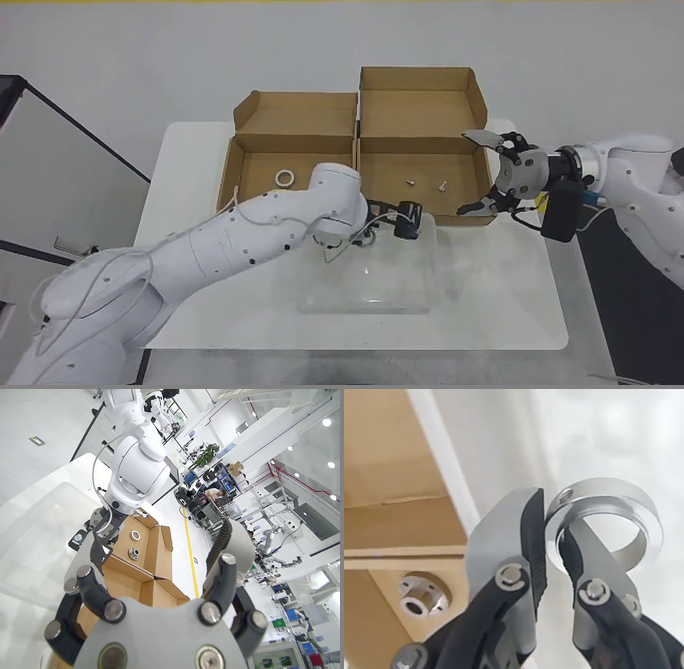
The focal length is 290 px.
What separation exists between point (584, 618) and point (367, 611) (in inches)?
12.27

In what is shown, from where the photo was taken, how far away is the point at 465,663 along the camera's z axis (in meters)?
0.071

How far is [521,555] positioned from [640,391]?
0.399ft

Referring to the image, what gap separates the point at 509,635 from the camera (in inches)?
3.51

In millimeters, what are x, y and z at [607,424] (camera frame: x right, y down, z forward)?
(57, -64, 166)

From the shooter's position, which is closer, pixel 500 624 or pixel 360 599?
pixel 500 624

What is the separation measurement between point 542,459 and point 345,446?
161mm

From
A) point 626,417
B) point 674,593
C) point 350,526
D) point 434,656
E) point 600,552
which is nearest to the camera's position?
point 434,656

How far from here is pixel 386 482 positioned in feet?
0.800

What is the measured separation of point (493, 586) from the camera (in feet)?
0.295

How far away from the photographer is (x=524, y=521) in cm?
11.1

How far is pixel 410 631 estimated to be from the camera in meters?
0.370

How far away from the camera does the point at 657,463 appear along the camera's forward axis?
0.168 metres

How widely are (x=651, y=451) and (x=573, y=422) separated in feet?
0.169

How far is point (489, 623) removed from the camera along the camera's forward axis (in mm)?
81

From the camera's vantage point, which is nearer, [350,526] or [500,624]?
[500,624]

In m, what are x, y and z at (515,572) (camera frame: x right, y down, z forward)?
(0.000, 0.014, 0.092)

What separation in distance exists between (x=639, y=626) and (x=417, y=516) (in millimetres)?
180

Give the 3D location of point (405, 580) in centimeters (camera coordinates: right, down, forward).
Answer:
(-10.8, 5.1, 30.2)

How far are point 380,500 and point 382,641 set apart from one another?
184 mm

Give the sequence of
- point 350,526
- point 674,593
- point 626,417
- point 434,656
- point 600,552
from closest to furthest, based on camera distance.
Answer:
1. point 434,656
2. point 600,552
3. point 626,417
4. point 674,593
5. point 350,526

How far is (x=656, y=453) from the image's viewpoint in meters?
0.165

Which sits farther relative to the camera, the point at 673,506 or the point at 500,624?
the point at 673,506
